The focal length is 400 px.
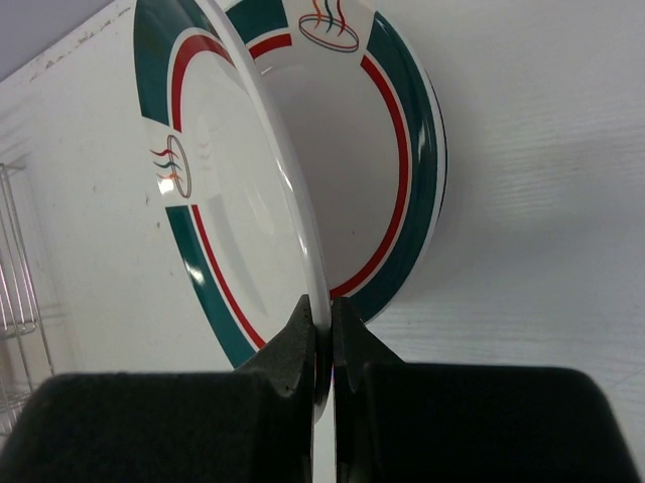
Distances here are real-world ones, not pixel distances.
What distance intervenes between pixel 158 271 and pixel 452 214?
28.1 cm

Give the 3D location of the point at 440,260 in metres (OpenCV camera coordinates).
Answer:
(0.066, 0.009, 0.230)

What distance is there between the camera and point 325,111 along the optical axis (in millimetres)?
228

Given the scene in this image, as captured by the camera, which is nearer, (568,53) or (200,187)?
(568,53)

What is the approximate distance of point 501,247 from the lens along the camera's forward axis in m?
0.212

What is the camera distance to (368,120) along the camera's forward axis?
21.3cm

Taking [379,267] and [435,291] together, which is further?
[435,291]

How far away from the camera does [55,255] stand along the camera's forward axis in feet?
1.590

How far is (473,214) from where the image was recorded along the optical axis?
217 mm

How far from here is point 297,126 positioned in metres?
0.238

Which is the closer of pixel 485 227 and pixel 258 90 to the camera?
pixel 258 90

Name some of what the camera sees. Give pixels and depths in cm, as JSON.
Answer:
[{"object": "held plate", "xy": [232, 201], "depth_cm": 20.9}]

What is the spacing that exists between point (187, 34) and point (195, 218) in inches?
4.26

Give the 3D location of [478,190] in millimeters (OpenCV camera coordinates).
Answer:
(82, -29, 214)

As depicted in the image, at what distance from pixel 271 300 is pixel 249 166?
0.223ft

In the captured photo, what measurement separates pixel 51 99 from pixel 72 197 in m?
0.112

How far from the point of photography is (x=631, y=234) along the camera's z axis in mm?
181

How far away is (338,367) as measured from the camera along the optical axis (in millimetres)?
82
